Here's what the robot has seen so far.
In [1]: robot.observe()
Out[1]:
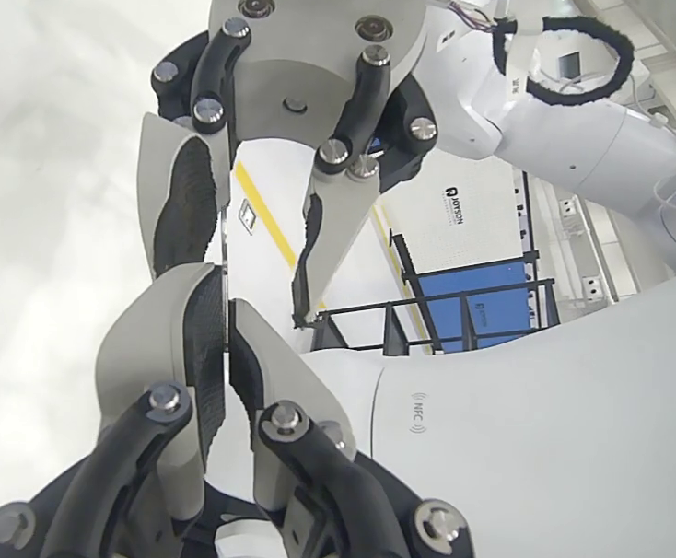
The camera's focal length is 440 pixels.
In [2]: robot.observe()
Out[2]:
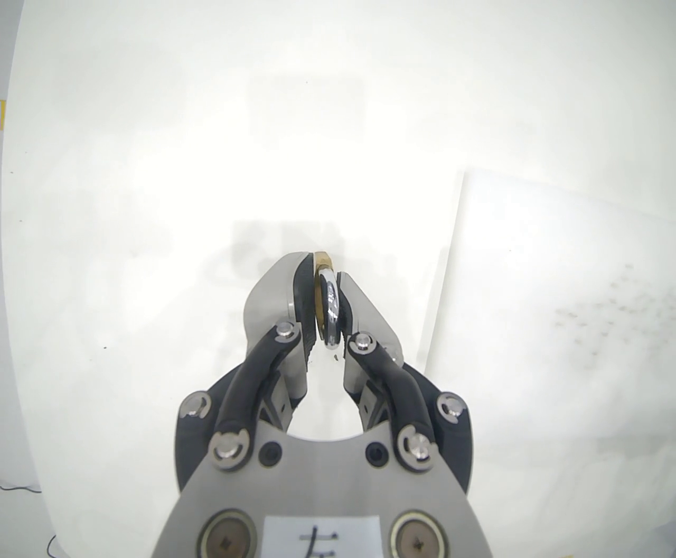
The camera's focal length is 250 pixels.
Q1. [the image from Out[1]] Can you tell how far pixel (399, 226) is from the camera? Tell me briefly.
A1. Pixel (399, 226) is at a depth of 15.0 feet.

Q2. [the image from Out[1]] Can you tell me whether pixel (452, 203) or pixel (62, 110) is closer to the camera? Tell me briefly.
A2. Of pixel (452, 203) and pixel (62, 110), the camera is closer to pixel (62, 110).

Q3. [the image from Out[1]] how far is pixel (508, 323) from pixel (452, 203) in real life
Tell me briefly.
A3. From pixel (452, 203) to pixel (508, 323) it is 4.7 feet.

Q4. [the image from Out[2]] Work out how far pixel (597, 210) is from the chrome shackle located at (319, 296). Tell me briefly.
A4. The 3D distance between pixel (597, 210) and the chrome shackle located at (319, 296) comes to 0.7 feet.

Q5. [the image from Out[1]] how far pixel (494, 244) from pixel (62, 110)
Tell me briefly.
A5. Straight-line distance, pixel (494, 244) to pixel (62, 110): 14.7 feet.

